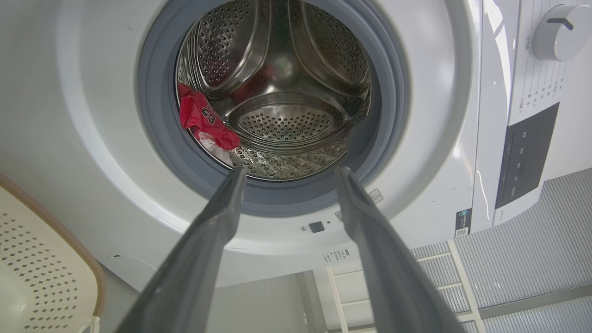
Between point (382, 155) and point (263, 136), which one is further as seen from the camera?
point (263, 136)

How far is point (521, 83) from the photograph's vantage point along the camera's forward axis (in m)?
0.260

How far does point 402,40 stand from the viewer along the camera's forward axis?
248mm

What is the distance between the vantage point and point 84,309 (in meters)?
0.330

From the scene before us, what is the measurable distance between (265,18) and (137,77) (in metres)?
0.397

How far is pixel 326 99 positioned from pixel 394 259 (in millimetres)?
641

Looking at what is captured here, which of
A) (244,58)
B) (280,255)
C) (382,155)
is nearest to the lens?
(382,155)

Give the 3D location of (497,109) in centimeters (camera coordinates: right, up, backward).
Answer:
(25.3, 6.4, -27.3)

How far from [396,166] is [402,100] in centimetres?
10.1

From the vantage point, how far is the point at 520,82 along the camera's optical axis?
10.19 inches

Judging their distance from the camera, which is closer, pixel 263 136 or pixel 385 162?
pixel 385 162

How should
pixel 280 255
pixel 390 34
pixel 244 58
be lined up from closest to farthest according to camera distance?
pixel 390 34 < pixel 280 255 < pixel 244 58

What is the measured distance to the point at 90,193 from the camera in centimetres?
34.7

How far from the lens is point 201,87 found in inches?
25.55

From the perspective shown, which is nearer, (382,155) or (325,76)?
(382,155)

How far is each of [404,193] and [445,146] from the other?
0.302 feet

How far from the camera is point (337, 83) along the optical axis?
636mm

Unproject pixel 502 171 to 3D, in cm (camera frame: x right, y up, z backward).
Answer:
(30.6, -1.6, -32.4)

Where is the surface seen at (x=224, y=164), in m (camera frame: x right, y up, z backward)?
(-0.133, -0.006, -0.433)

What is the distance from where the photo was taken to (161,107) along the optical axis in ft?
0.977

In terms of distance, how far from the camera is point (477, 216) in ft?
1.204

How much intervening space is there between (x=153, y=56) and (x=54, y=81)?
0.396 ft

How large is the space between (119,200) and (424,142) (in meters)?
0.463
